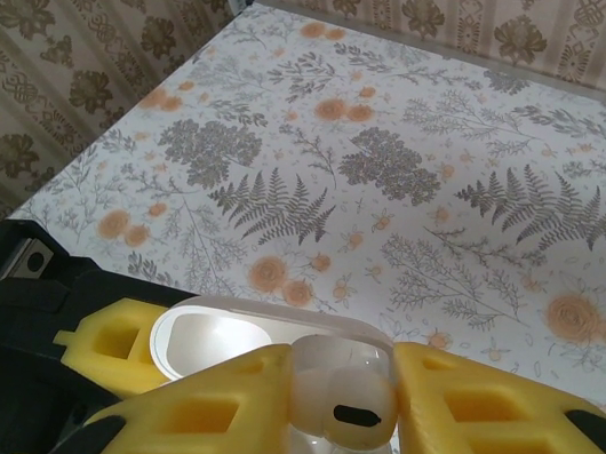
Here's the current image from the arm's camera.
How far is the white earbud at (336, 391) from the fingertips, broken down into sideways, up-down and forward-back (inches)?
Travel 0.1 inches to the left, 0.1 inches down and 0.2 inches back.
